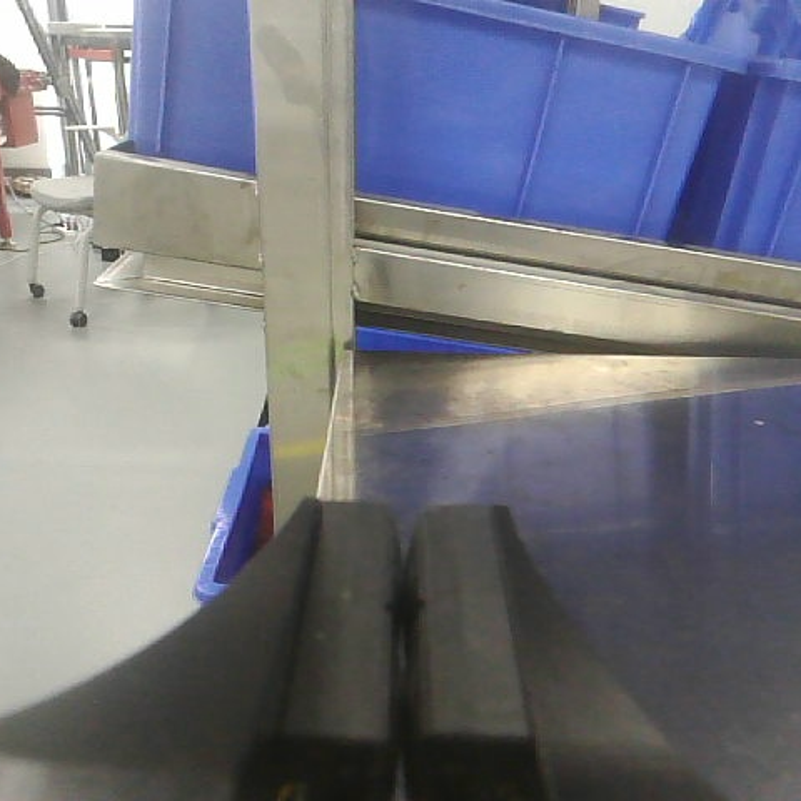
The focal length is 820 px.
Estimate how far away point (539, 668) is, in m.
0.079
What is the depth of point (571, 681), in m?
0.077
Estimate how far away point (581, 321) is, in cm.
62.2
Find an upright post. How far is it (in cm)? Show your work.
Pixel: (304, 251)
Opposite edges: (262, 262), (351, 262)
Apparent size = 351 - 262 = 89 px
True size ≈ 6.4 cm
Distance from the camera = focal length × true size / apparent size = 820 × 6.4 / 89 = 59.0 cm
